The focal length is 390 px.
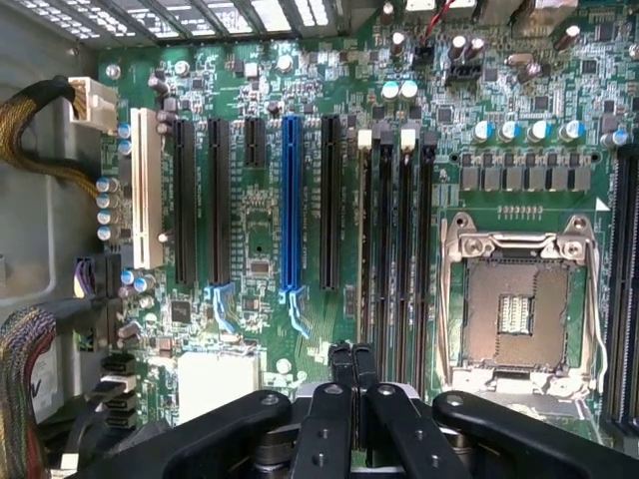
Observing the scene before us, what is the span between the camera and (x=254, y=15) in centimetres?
18.4

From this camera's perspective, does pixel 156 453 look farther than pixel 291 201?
No

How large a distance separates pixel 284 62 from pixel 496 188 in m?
0.12

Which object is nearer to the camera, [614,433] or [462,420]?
[462,420]

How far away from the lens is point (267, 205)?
0.700 ft

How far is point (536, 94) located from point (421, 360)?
144 millimetres

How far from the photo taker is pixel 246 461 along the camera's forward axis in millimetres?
96

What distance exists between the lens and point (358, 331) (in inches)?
8.22

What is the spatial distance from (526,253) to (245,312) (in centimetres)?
15.1

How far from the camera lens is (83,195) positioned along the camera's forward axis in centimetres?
22.2

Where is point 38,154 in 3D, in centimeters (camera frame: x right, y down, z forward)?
(-13.5, -4.3, 18.8)

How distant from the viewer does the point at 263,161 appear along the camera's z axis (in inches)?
8.18

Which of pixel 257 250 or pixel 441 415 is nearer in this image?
pixel 441 415

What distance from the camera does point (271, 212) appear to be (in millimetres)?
213

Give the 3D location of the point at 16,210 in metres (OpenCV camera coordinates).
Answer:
(-0.142, -0.016, 0.183)

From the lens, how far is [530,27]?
0.18 metres

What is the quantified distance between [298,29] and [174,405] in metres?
0.22
